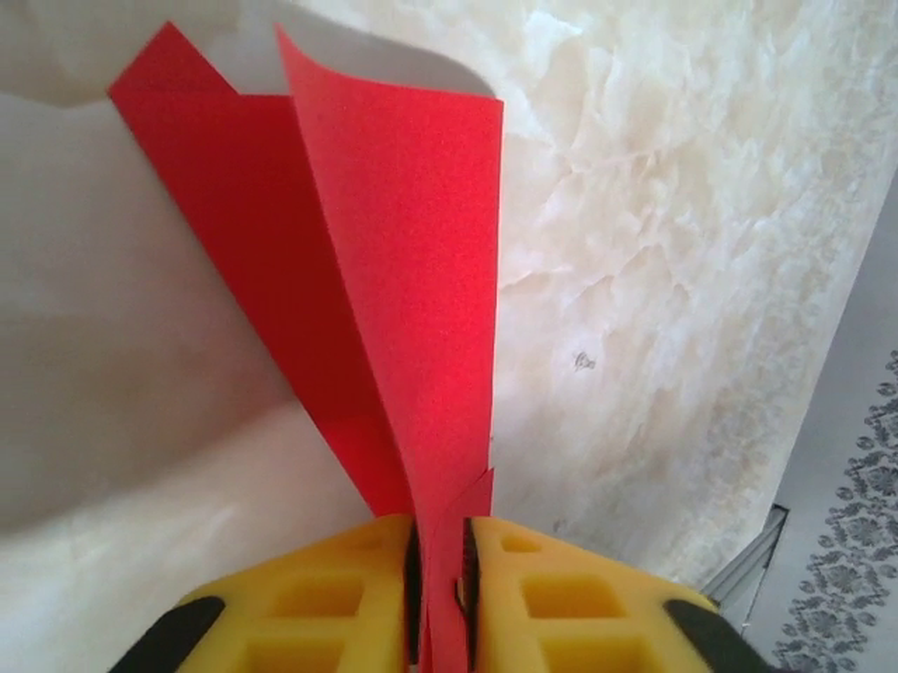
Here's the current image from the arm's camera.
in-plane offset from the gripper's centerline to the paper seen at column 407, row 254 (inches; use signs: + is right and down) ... (-0.3, -1.5)
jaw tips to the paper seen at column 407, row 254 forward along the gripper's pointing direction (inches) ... 1.5
